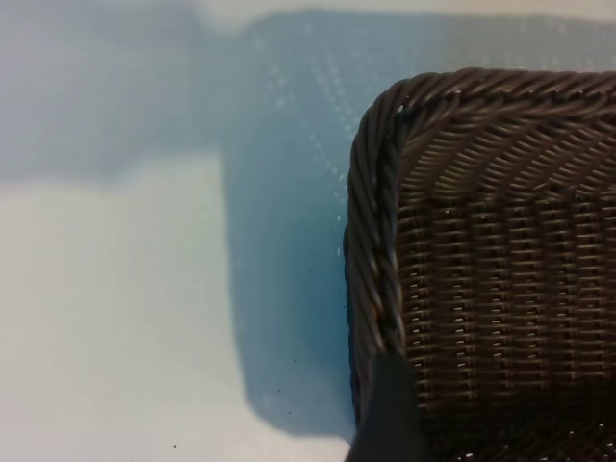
Is the camera more than 9 cm away from point (155,392)? Answer yes or no.
=> Yes
What distance is point (440,446) from the camera at?
=> The camera is 17.7 cm from point (440,446).
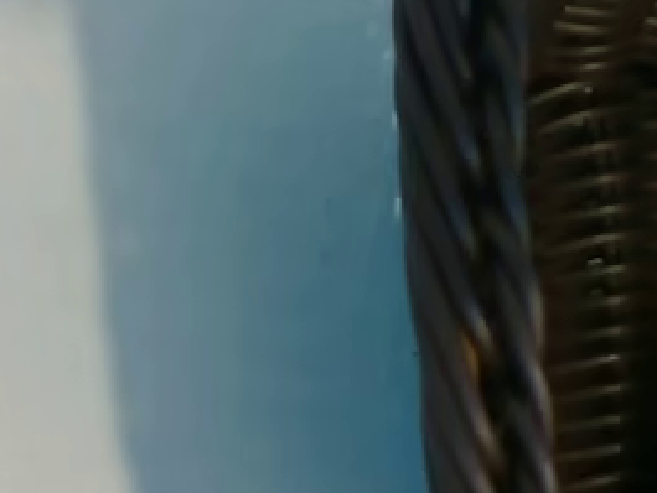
Is the camera more than 6 cm away from point (457,261)? Answer yes or no.
=> Yes
What distance is point (353,471) from the camera at?
=> The camera is 18.0 cm from point (353,471).
